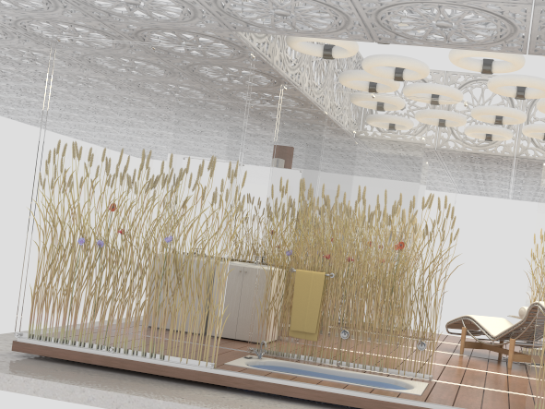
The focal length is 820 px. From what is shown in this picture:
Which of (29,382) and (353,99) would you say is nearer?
(29,382)

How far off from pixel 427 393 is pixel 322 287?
4.97 feet

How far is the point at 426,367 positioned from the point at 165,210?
2.78m

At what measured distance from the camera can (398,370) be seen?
24.5ft

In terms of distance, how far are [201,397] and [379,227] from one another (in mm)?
2405

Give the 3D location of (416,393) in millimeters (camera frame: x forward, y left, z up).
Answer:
(6543, -1172, -1545)

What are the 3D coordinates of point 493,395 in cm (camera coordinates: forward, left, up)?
(695, -193, -167)

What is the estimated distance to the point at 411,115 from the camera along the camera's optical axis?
301 inches

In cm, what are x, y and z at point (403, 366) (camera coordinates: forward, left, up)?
(747, -121, -151)

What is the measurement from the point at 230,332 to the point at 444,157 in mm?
2962

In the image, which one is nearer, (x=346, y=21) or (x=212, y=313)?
(x=346, y=21)

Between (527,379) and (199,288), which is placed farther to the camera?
(527,379)

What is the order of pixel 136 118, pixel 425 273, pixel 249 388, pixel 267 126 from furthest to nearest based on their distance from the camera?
pixel 267 126 > pixel 425 273 > pixel 136 118 > pixel 249 388

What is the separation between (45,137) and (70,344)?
1.78m

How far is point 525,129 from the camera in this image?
11.0m

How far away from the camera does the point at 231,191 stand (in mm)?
6741

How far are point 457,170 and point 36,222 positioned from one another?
3759 mm

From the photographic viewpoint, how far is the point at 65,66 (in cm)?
723

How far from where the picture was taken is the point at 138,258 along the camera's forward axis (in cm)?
692

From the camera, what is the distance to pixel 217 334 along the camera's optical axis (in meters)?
6.69

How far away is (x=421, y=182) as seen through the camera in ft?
24.8

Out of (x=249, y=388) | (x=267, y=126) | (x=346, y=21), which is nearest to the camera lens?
(x=346, y=21)

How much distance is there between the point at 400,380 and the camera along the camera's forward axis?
719cm
